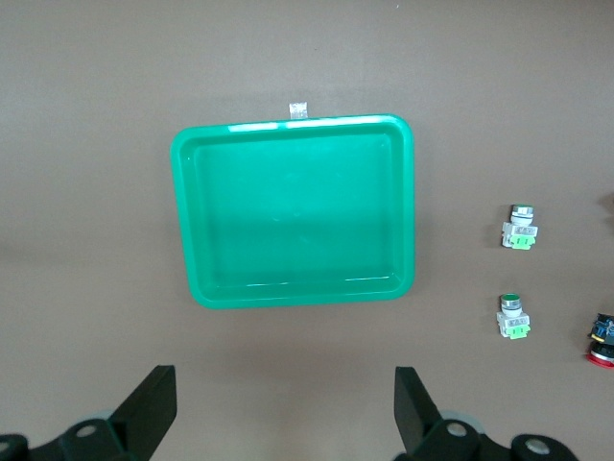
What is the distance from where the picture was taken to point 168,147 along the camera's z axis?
53.4cm

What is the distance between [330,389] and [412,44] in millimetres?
539

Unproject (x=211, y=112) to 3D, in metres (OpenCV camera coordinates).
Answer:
(-0.139, -0.172, 0.523)

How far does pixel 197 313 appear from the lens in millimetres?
591

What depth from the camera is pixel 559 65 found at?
50.4 centimetres

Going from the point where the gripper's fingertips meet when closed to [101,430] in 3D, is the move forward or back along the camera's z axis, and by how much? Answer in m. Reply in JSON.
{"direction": "back", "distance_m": 0.061}

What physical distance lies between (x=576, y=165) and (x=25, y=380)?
936mm

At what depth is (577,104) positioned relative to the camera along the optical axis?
20.24 inches

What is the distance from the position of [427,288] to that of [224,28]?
476 millimetres

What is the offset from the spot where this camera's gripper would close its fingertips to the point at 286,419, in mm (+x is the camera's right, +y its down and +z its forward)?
(-30, 253, 469)

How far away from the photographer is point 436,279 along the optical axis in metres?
0.57

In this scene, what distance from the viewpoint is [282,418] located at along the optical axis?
0.63 meters

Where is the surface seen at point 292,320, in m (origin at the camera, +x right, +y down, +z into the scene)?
(-0.028, 0.136, 0.591)

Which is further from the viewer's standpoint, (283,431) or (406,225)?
(283,431)

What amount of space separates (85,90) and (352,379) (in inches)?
23.42

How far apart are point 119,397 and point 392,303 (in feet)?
1.59

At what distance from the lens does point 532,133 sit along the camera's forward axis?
0.52 metres

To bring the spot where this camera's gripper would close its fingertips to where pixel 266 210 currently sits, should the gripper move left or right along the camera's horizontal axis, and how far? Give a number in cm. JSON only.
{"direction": "left", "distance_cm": 5.4}

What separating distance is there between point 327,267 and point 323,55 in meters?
0.30

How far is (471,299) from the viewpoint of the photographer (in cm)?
58.1

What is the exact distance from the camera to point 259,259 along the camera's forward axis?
22.38 inches

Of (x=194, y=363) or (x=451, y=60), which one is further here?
(x=194, y=363)

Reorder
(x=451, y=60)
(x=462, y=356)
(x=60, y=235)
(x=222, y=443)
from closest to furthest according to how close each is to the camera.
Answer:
(x=451, y=60) → (x=60, y=235) → (x=462, y=356) → (x=222, y=443)

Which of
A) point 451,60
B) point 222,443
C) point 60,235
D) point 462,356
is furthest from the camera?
point 222,443

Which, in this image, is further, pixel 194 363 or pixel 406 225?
pixel 194 363

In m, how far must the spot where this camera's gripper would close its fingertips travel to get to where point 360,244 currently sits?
0.41

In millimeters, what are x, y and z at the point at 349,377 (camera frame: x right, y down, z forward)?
(66, 237, 613)
